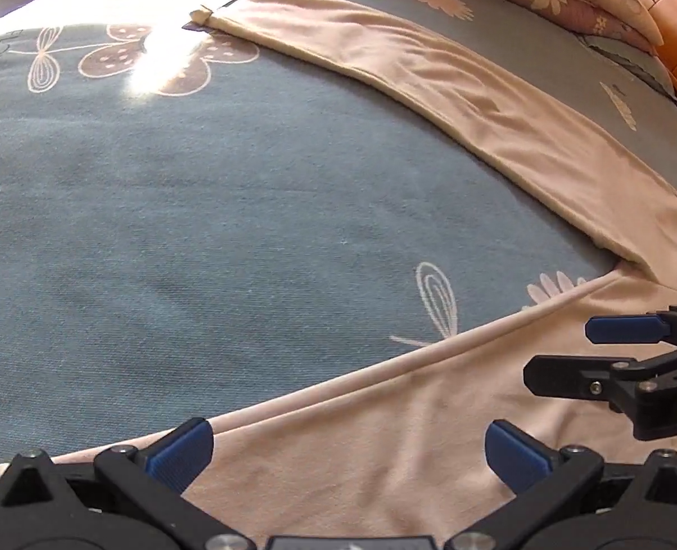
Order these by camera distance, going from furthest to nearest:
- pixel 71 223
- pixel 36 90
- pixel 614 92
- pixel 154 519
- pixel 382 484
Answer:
pixel 614 92
pixel 36 90
pixel 71 223
pixel 382 484
pixel 154 519

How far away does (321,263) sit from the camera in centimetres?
26.7

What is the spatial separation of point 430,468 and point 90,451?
0.623 feet

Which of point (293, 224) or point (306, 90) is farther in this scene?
point (306, 90)

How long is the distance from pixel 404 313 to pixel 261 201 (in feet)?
0.397

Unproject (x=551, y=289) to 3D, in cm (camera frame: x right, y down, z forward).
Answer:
(18.1, 0.9, 32.4)

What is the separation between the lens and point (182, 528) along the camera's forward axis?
0.060 metres

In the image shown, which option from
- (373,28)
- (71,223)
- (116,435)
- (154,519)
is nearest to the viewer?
(154,519)

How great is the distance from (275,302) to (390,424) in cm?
9.8

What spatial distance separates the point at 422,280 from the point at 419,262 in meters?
0.015

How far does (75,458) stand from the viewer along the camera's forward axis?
6.72 inches

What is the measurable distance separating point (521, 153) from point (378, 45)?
194mm

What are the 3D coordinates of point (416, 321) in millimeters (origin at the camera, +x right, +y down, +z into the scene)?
(50, 30, 266)

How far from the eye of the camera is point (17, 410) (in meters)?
0.174

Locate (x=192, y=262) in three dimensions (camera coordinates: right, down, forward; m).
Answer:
(-0.088, -0.009, 0.244)

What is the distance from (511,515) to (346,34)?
468 millimetres

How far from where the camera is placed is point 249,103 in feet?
1.072

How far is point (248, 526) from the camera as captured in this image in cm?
18.1

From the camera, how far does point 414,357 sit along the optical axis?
246 mm

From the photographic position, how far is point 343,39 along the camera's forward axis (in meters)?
0.403

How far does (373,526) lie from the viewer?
0.197 meters

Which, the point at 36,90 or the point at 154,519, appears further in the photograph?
the point at 36,90

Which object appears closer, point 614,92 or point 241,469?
point 241,469
